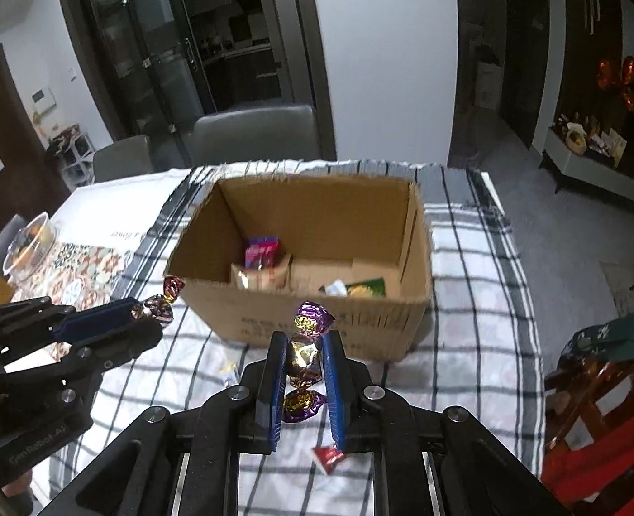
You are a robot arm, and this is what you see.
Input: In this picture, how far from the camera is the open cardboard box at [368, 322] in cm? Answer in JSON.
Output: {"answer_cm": 21.9}
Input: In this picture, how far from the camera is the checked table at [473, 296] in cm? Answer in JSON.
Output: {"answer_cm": 34.3}
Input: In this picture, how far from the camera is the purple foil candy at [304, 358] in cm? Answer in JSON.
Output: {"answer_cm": 11.5}
